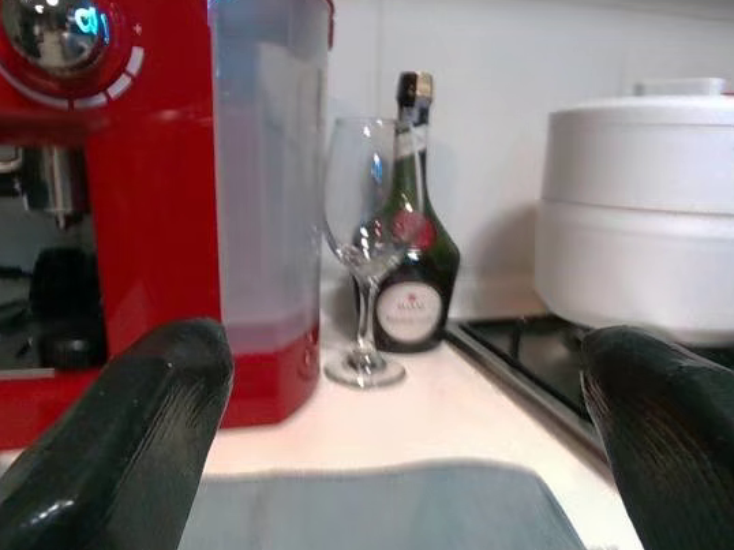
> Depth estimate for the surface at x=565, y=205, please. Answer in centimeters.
roughly 43.9 cm
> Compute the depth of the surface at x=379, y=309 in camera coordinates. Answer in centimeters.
roughly 47.9 cm
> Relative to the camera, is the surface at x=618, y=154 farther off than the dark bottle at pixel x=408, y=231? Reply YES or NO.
NO
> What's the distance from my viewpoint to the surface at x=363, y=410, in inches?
roughly 15.2 in
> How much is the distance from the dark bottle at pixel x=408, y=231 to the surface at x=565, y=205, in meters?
roughly 0.126 m
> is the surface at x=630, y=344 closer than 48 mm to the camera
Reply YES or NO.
NO
